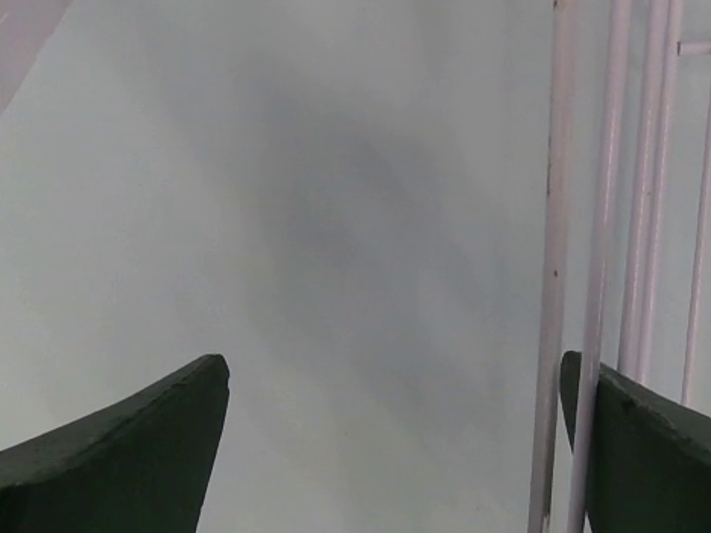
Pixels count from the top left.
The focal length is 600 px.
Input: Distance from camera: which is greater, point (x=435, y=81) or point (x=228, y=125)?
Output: point (x=228, y=125)
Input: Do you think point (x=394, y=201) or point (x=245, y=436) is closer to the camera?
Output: point (x=394, y=201)
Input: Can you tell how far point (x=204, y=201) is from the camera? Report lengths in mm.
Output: ~235 millimetres
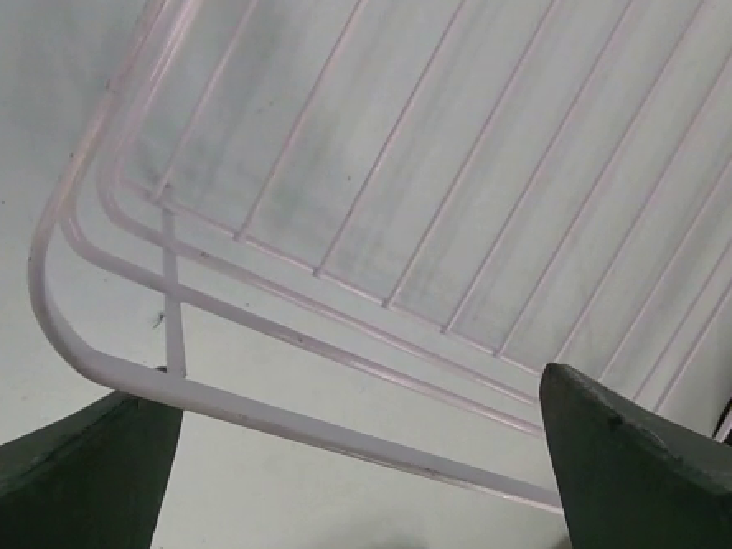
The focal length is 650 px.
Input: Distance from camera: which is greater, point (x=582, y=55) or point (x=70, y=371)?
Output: point (x=582, y=55)
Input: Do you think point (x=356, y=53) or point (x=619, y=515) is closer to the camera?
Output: point (x=619, y=515)
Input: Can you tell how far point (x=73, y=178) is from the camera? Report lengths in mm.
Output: ~195 millimetres
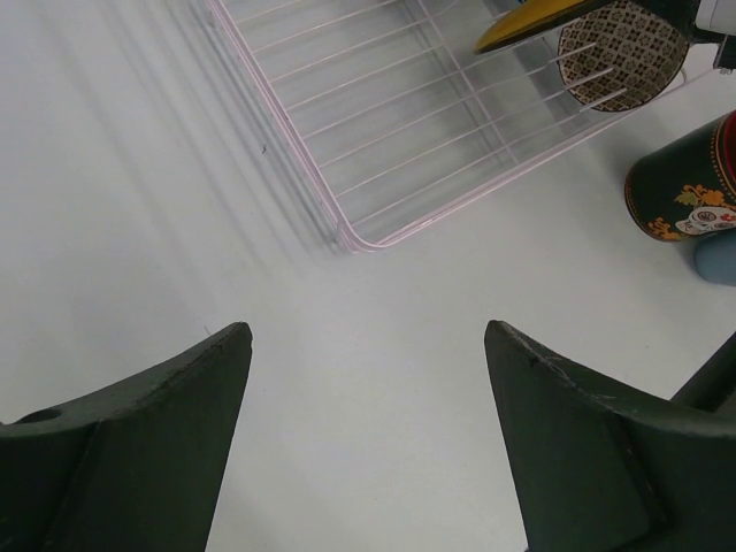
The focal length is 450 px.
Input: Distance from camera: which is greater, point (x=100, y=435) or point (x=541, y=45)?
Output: point (x=541, y=45)
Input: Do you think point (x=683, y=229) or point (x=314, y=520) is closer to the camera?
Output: point (x=314, y=520)
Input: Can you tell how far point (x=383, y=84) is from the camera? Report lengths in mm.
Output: ~439 millimetres
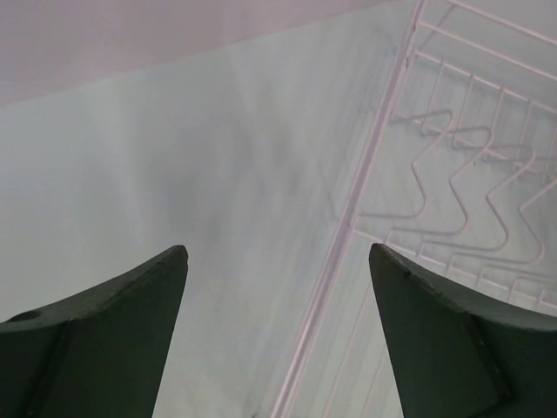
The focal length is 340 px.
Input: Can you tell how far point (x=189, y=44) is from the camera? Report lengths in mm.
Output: ~295 millimetres
